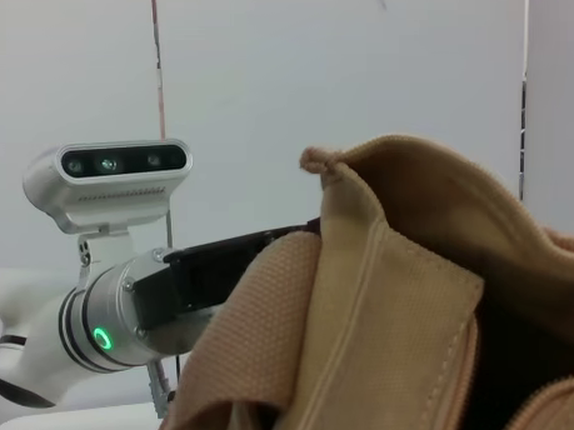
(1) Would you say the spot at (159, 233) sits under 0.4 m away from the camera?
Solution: No
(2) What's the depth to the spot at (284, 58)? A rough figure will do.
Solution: That's 0.78 m.
